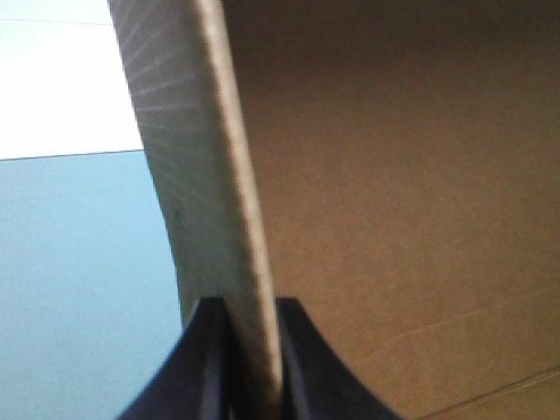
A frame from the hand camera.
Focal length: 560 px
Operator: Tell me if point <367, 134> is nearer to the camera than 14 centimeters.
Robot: No.
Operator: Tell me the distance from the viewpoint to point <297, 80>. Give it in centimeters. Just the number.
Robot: 20.1
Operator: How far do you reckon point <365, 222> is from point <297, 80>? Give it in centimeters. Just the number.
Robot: 6.0
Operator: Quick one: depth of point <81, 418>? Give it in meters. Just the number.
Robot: 0.365
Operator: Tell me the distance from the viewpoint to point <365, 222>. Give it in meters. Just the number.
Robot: 0.217
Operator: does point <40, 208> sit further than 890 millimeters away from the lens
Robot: No.
